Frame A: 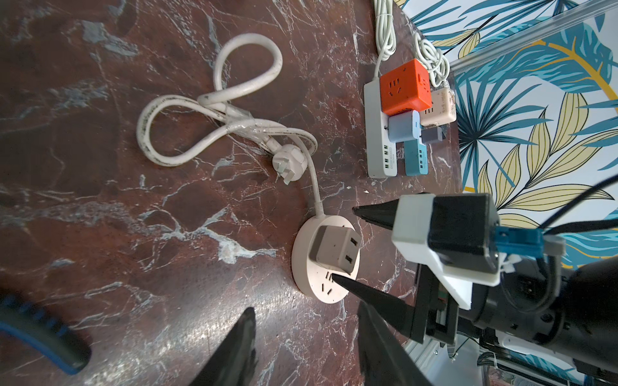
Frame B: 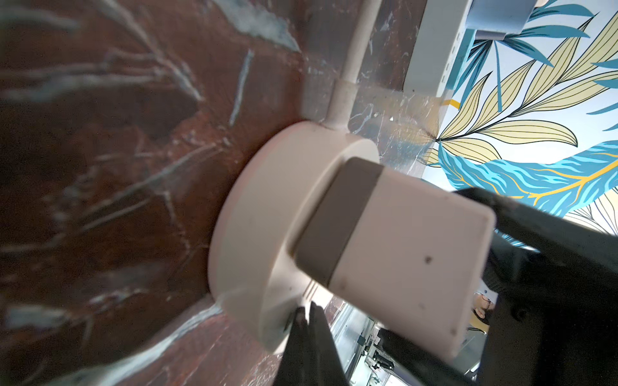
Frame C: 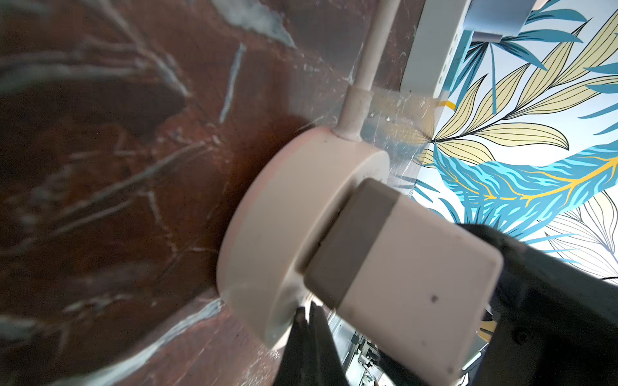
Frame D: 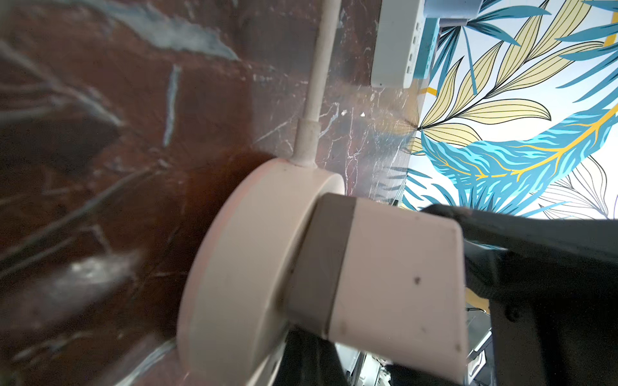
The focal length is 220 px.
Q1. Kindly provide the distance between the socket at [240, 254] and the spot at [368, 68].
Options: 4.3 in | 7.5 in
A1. 7.5 in

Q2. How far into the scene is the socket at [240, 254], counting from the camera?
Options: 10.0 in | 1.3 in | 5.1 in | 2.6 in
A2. 2.6 in

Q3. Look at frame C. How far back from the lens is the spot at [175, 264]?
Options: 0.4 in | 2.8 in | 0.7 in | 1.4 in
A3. 2.8 in

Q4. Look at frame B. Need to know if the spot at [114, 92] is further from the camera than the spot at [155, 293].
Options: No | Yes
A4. No

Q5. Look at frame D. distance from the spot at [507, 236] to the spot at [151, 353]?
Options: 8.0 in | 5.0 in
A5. 5.0 in

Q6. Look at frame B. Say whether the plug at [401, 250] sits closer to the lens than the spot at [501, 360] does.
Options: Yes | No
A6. Yes

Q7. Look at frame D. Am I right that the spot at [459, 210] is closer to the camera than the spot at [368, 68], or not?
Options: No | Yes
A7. Yes

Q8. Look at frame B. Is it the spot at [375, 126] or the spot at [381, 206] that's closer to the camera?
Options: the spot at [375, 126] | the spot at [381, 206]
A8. the spot at [381, 206]

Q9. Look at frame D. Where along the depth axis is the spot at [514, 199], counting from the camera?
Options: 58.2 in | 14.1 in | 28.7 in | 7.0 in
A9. 28.7 in

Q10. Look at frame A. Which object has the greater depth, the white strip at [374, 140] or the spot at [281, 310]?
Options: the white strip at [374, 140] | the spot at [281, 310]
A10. the white strip at [374, 140]

